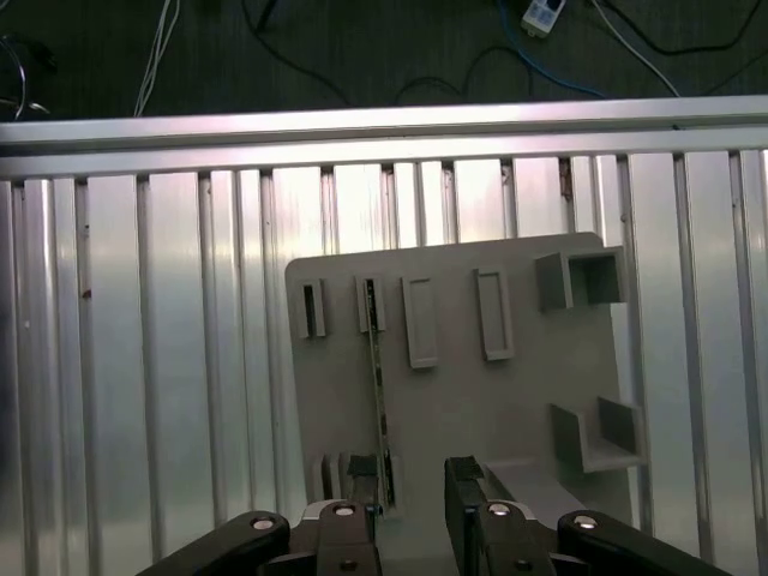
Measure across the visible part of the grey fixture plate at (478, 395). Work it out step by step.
Physical span: about 20.4 cm
Edge pixels: (300, 421), (617, 391)
Span in the image = sqrt((617 - 300)^2 + (421 - 391)^2) = 318 px
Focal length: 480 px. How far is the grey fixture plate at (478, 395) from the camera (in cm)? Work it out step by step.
Distance = focal length * physical span / span in the image = 480 * 20.4 / 318 = 30.8 cm
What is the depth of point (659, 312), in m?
0.317
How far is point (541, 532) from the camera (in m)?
0.108
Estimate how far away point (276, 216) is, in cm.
31.1
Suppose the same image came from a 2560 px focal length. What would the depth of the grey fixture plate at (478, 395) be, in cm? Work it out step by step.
Distance = focal length * physical span / span in the image = 2560 * 20.4 / 318 = 164.2 cm
